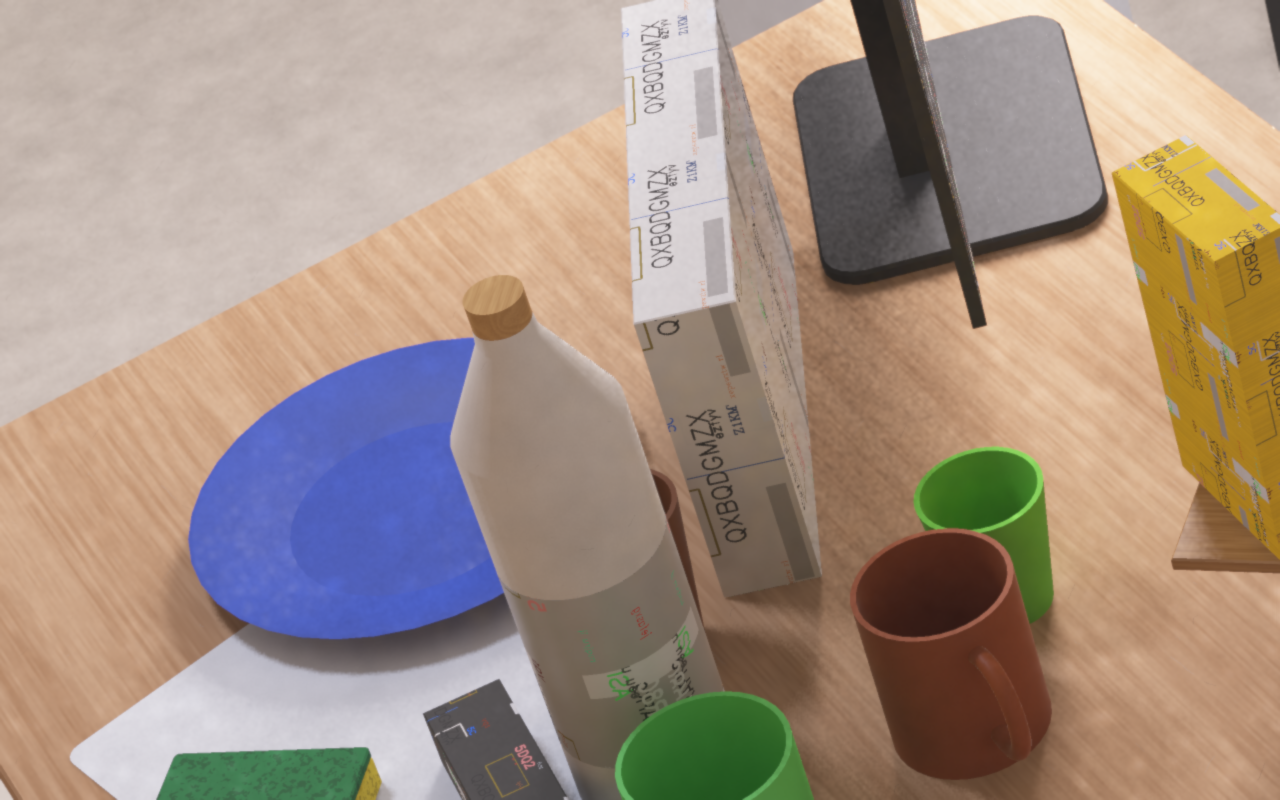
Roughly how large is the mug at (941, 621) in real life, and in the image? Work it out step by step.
Physical size ≈ 12.5 cm
Edge pixels: (917, 534), (985, 774)
Apparent size = √((985 − 917)² + (774 − 534)²) = 249 px
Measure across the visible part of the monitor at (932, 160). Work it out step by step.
Physical size ≈ 17.0 cm
Edge pixels: (807, 182), (1091, 133)
Apparent size = √((1091 − 807)² + (182 − 133)²) = 288 px
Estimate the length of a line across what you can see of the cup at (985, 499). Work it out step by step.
Physical size ≈ 7.5 cm
Edge pixels: (942, 461), (1050, 558)
Apparent size = √((1050 − 942)² + (558 − 461)²) = 145 px
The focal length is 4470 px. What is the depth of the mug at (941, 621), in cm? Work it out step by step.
Distance = focal length × physical size ÷ apparent size = 4470 × 12.5 ÷ 249 = 224.4 cm
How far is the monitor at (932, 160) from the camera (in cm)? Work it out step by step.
Distance = focal length × physical size ÷ apparent size = 4470 × 17.0 ÷ 288 = 263.9 cm
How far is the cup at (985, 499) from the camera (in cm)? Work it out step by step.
Distance = focal length × physical size ÷ apparent size = 4470 × 7.5 ÷ 145 = 231.2 cm
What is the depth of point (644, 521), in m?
2.17
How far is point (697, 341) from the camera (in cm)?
228.4
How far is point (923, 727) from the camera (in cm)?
221.7
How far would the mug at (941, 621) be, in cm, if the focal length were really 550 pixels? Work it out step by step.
Distance = focal length × physical size ÷ apparent size = 550 × 12.5 ÷ 249 = 27.6 cm
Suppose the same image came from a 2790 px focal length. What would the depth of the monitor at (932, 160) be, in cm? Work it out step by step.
Distance = focal length × physical size ÷ apparent size = 2790 × 17.0 ÷ 288 = 164.7 cm
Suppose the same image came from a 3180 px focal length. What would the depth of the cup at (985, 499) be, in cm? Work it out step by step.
Distance = focal length × physical size ÷ apparent size = 3180 × 7.5 ÷ 145 = 164.5 cm
